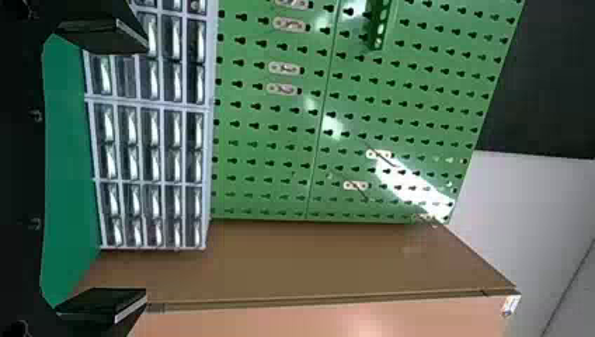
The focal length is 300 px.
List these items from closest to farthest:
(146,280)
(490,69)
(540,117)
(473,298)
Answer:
(146,280) → (473,298) → (490,69) → (540,117)

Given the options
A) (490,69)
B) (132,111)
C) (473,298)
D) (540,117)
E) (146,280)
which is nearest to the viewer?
(132,111)

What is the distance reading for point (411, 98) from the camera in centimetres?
86.9

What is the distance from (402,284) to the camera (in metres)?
0.779

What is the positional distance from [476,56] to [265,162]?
0.667 m

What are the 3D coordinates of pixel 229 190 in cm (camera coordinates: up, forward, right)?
(-5.5, 89.0, -20.4)

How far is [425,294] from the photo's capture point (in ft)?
2.488

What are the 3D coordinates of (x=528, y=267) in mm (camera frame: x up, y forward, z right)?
(-453, 1412, 1081)

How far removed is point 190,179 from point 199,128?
12.2 centimetres

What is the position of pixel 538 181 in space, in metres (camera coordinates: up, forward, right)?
(-0.043, 1.232, 0.983)

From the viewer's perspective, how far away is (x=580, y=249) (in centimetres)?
142.3

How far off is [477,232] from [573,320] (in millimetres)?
794

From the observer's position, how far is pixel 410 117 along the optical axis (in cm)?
88.9

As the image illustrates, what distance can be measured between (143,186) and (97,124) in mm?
158

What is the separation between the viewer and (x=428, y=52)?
0.825m

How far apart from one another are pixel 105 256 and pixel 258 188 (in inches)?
16.54

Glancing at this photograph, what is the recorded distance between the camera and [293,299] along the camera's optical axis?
27.17 inches

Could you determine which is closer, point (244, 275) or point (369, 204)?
point (244, 275)

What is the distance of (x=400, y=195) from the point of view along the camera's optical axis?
0.992 m

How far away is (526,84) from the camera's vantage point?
3.426 feet

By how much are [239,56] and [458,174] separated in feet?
2.558

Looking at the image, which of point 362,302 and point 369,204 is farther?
point 369,204

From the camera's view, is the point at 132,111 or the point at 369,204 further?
the point at 369,204
